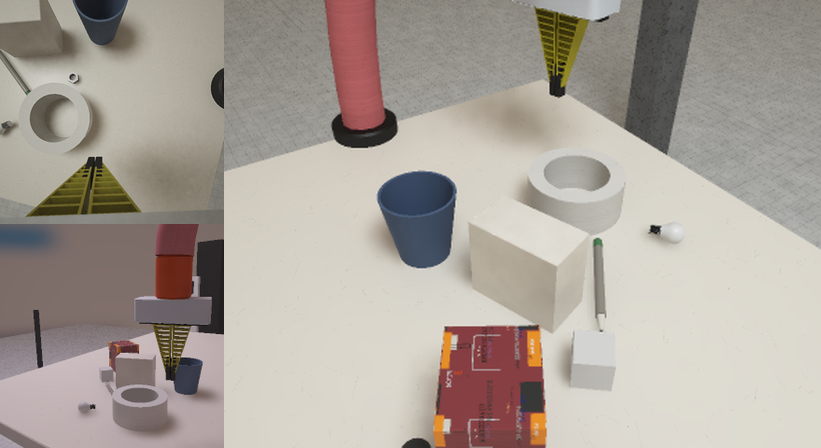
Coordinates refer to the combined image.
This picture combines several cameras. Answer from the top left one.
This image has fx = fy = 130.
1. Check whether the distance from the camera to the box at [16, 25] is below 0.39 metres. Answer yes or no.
Yes
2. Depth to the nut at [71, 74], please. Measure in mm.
About 238 millimetres from the camera.
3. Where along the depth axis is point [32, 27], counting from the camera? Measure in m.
Estimated at 0.167 metres.
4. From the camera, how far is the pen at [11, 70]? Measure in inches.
Close to 9.0 inches.
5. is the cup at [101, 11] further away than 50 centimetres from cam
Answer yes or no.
No
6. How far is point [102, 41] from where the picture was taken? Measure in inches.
Point [102, 41] sits about 9.1 inches away.
